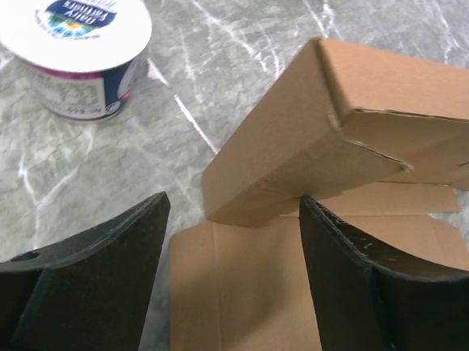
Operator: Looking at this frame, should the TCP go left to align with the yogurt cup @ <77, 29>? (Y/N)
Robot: Y
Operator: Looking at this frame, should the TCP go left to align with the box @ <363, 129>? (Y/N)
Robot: N
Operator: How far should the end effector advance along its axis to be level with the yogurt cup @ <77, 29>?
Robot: 7 centimeters
